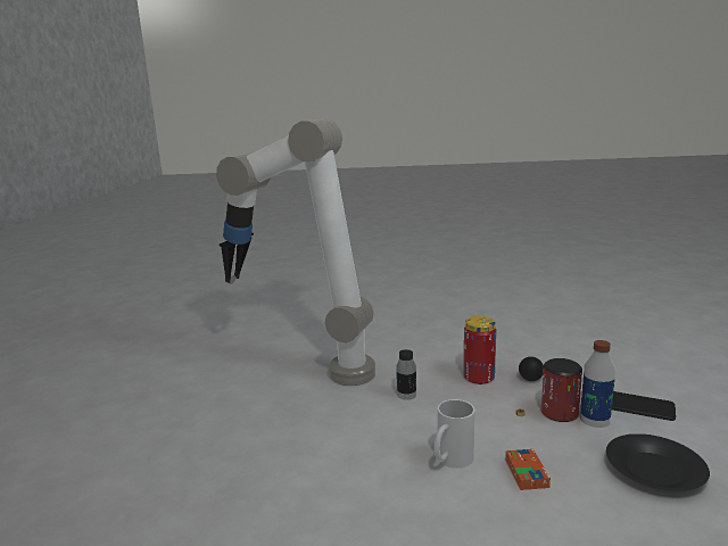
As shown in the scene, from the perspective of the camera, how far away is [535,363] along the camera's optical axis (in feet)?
4.159

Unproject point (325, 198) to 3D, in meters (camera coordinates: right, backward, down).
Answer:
(-0.082, -1.212, -0.161)

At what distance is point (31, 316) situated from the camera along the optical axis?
6.021 feet

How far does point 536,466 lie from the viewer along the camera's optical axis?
37.94 inches

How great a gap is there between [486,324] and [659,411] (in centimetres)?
38.3

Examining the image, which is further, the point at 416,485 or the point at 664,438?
the point at 664,438

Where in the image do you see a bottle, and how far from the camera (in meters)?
(597, 387), 1.081 meters

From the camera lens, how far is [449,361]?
1.408 meters

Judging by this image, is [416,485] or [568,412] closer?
[416,485]

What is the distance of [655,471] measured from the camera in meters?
0.966

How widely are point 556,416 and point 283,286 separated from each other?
1164 millimetres

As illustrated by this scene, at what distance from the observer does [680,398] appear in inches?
47.07

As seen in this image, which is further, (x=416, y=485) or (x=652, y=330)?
(x=652, y=330)

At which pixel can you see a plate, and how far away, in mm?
(658,462), 989 mm

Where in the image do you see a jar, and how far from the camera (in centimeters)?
(479,349), 125.8 centimeters

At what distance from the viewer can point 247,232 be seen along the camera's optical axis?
4.331 feet

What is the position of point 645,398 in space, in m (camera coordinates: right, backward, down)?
(0.596, -1.186, 0.266)

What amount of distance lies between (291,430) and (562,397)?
546 mm

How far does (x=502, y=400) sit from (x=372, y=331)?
1.611 feet

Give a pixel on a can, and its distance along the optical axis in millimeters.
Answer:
(561, 389), 1104 millimeters

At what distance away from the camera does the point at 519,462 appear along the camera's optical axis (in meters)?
0.977
